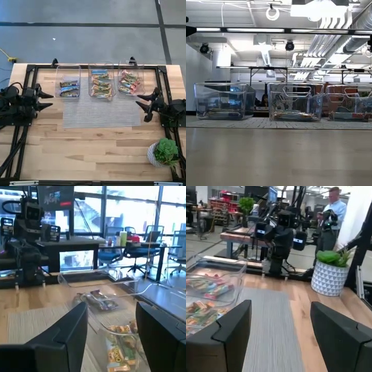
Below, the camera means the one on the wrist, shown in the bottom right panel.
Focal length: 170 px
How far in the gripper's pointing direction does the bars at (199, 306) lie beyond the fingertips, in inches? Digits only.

12.3

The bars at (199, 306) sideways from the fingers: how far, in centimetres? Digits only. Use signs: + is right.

-20.6

